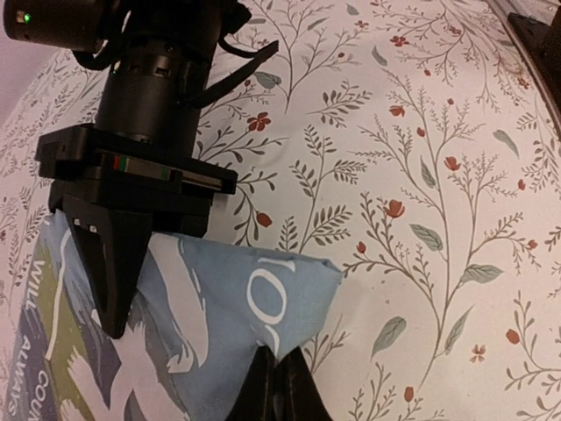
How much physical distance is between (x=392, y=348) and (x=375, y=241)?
6.1 centimetres

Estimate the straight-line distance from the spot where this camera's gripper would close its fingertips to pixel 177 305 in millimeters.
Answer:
45

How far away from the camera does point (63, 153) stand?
0.094 m

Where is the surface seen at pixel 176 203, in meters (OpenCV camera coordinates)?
(-0.047, -0.001, 0.133)

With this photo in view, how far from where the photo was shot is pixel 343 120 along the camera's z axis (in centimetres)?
20.6

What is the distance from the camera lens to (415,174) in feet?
0.585

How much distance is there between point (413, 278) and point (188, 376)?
12.4 centimetres

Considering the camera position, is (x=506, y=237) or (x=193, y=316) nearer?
(x=193, y=316)

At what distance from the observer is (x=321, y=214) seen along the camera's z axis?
0.582 ft

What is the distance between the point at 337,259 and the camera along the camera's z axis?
0.538 ft

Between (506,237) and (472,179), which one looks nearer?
(506,237)

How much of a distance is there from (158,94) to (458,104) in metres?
0.214

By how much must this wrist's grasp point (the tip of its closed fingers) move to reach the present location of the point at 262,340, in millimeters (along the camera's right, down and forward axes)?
(-5, -11, -9)

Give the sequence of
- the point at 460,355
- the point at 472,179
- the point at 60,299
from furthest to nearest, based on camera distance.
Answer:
the point at 472,179
the point at 60,299
the point at 460,355

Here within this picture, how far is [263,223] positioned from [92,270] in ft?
0.340

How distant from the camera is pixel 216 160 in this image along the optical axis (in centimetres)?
20.8

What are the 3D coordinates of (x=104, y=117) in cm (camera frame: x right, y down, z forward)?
(-8.3, -4.3, 12.3)

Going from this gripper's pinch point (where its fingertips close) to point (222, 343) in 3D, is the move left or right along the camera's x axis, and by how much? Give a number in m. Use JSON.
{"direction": "left", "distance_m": 0.020}

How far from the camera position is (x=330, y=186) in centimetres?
18.4

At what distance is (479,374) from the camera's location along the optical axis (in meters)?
0.120

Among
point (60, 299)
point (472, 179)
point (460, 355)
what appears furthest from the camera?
point (472, 179)

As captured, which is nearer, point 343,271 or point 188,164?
point 188,164

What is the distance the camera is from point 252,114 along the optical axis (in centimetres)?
22.2

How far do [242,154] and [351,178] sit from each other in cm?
7.7

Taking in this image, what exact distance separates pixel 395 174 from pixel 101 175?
16.4 cm

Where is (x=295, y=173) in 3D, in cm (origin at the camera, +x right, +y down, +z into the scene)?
(1.2, -2.1, 19.3)

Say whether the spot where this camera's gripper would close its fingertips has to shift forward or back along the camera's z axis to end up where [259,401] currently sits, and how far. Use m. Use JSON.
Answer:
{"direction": "back", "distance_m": 0.031}
